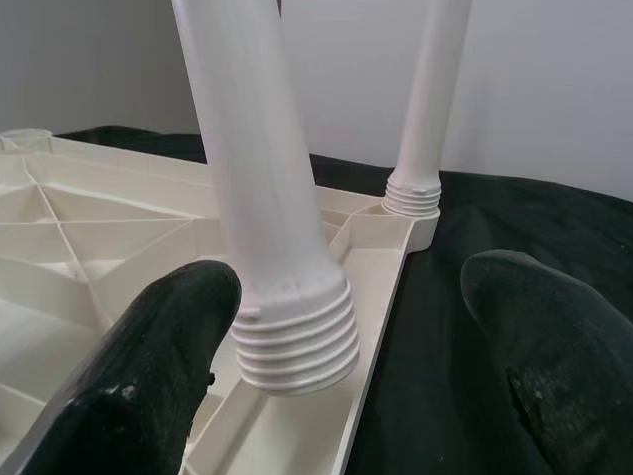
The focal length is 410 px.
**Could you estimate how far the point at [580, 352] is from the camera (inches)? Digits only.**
2.4

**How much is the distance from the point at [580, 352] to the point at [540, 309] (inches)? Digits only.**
0.4

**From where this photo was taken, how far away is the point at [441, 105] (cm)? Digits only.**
34.7

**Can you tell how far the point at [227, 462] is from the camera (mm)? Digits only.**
178

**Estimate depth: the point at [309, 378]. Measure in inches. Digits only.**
5.1

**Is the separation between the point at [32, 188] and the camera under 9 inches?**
No.

